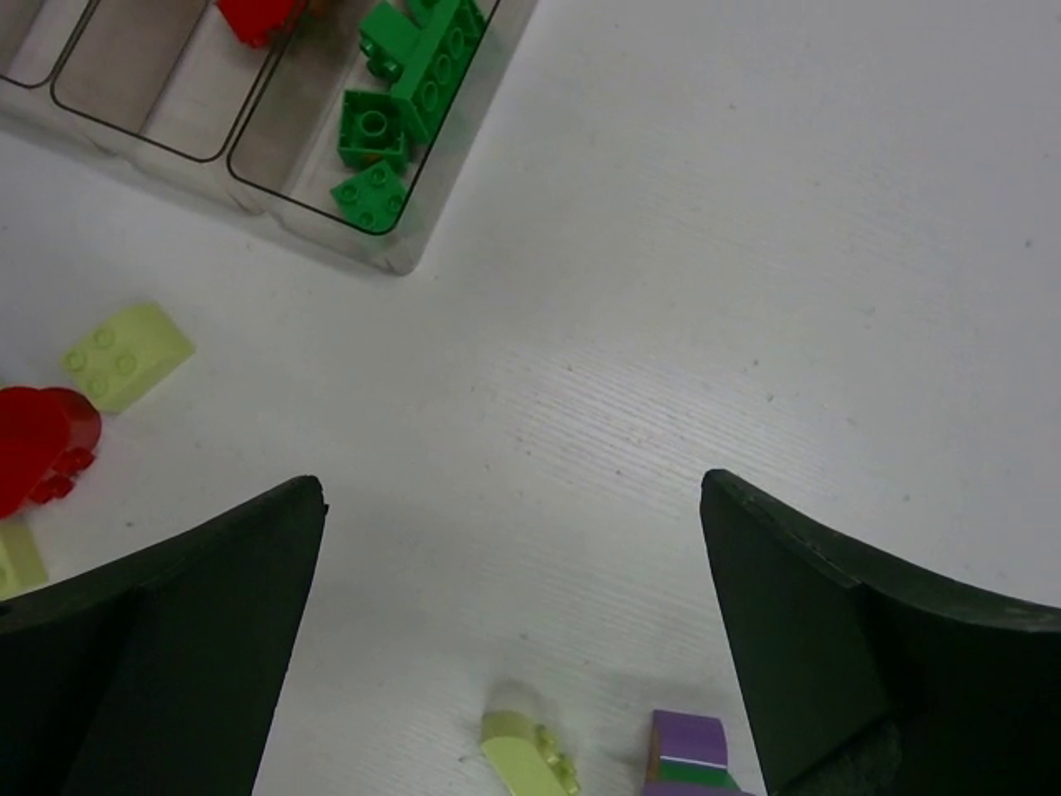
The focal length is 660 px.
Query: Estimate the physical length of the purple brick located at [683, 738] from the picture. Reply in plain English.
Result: Measured along its longest side, the purple brick located at [683, 738] is about 33 millimeters.
